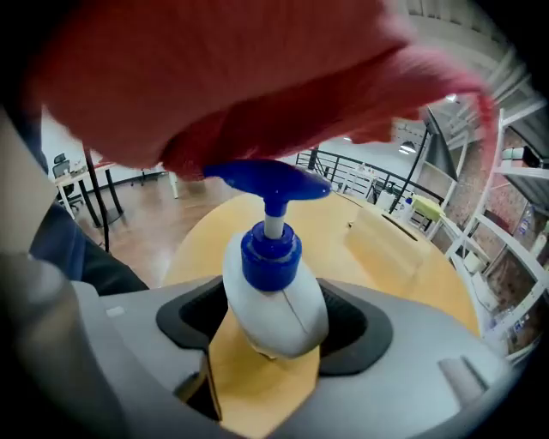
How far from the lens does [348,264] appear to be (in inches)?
10.40

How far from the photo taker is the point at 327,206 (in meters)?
0.538

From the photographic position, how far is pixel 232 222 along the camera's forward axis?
353 millimetres

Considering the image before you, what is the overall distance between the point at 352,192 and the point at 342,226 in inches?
124.73

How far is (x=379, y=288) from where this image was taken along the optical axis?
207mm

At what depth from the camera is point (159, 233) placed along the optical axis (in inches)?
49.31

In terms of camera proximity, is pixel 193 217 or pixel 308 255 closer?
pixel 308 255

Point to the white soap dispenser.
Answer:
(276,304)

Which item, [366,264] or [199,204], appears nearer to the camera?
[366,264]

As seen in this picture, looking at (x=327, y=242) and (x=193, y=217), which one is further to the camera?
(x=193, y=217)

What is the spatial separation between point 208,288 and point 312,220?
15.08 inches

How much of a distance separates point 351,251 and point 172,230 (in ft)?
5.758

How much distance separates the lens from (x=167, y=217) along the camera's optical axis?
4.949ft

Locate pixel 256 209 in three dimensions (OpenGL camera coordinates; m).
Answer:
(-0.056, 0.020, -0.433)

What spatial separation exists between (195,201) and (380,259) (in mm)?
2311

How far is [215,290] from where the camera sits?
8.6cm

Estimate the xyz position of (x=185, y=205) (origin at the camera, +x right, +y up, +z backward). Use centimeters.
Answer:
(-136.2, 15.8, -181.0)

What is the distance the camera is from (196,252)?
0.823 feet
